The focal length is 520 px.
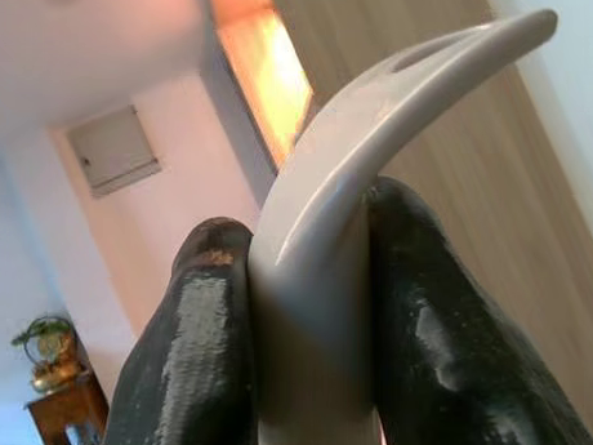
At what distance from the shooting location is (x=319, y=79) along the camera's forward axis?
1171 millimetres

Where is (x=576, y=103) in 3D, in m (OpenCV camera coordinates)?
(0.533, -0.225, 1.056)

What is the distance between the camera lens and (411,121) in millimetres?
68

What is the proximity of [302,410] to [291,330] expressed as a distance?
0.014 metres

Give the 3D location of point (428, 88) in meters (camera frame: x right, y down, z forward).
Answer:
(0.016, -0.016, 0.066)

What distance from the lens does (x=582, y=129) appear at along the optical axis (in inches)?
42.06

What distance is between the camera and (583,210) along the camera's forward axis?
115.4cm

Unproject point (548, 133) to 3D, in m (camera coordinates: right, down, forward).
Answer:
(0.531, -0.187, 1.162)

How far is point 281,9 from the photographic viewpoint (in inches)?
46.31

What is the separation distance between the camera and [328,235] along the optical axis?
69 millimetres

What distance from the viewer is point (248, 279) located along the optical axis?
0.243ft

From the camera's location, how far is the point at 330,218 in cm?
6.9

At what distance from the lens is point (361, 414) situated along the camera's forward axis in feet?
0.262
